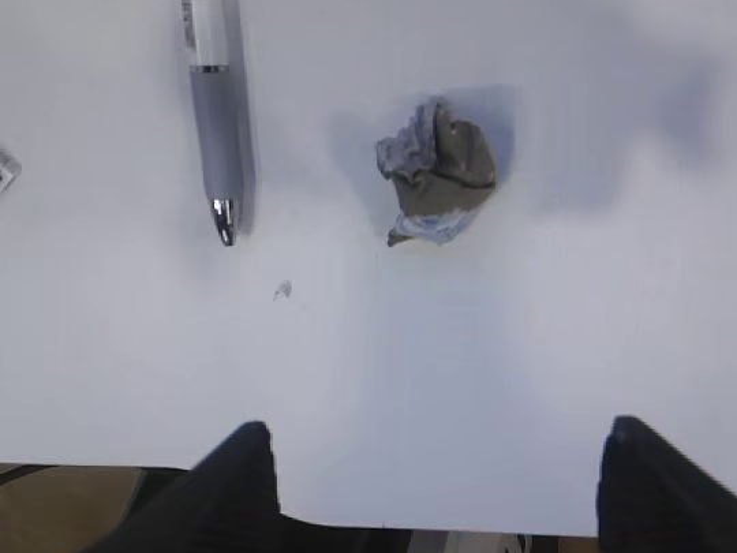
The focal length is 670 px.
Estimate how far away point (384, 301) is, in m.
0.23
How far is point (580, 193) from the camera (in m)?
0.20
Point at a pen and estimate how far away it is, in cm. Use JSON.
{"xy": [205, 33], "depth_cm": 19.9}
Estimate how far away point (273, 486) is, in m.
0.12
